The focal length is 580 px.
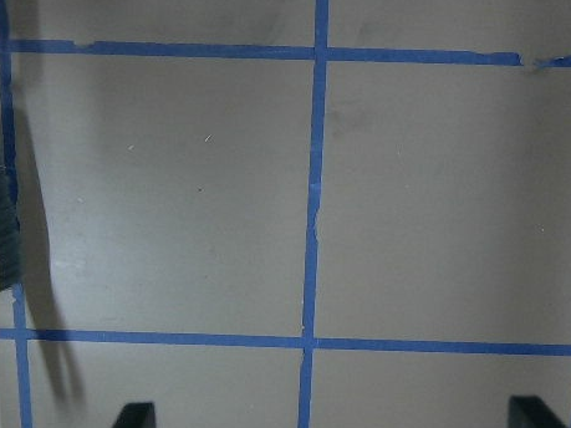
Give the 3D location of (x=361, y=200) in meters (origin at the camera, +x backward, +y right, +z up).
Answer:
(-0.466, 0.061, 0.011)

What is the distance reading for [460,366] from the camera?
497 millimetres

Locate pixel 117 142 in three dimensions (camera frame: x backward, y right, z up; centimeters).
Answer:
(-45.8, -13.3, 5.7)

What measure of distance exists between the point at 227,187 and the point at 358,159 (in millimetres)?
108

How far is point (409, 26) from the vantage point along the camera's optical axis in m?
0.436

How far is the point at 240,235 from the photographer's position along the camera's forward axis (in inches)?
18.65

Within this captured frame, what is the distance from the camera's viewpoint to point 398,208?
1.532ft

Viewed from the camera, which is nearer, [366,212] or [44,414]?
[366,212]

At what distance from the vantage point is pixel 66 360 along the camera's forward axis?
0.499m

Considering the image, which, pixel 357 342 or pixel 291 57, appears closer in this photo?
pixel 291 57

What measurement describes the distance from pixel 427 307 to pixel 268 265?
0.453 ft

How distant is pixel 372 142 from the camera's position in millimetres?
456

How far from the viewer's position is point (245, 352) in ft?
1.628

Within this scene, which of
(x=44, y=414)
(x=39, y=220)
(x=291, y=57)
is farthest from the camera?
(x=44, y=414)

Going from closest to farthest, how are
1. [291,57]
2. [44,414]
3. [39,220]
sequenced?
[291,57], [39,220], [44,414]

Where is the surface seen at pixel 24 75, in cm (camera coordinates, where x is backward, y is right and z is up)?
(-44.7, -20.3, 10.8)

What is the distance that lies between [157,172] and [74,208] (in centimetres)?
7.5

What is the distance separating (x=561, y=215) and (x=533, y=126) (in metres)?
0.078

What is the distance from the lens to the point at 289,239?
474mm

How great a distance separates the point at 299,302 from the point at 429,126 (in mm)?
179

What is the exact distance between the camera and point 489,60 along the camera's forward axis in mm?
441

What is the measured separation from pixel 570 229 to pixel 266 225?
0.810 ft
